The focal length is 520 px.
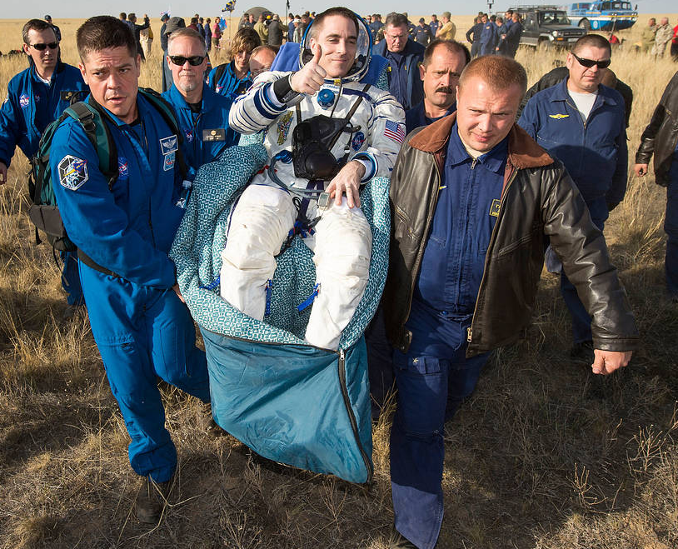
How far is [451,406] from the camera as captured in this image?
9.29 feet

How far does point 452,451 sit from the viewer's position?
124 inches

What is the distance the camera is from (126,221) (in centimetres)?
237

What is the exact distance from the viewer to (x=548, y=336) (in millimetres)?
4010

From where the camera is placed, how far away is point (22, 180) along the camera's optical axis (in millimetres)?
7063

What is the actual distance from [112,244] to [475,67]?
5.60 ft

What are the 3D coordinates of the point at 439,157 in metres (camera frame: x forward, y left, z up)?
(2.26, -0.45, 0.52)

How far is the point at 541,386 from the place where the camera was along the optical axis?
355 cm

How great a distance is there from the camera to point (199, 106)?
3.51 metres

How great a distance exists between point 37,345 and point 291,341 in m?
2.65

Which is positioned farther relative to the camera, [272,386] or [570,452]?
[570,452]

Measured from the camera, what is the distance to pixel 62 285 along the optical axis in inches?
173

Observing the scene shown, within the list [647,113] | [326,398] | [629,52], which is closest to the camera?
[326,398]

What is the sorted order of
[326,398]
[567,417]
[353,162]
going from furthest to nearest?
[567,417], [353,162], [326,398]

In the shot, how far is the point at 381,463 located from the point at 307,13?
16928mm

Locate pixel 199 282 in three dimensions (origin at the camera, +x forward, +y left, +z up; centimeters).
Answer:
(249, 65, -4)

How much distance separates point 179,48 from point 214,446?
96.2 inches

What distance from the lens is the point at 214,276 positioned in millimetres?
2528

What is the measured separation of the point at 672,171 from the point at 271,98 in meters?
3.64

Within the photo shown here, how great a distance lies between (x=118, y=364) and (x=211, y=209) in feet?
2.81

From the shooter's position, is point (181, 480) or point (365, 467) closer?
point (365, 467)

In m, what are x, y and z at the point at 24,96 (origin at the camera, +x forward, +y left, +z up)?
(4.38, 2.57, 1.47)

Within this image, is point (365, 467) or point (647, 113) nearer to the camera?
point (365, 467)
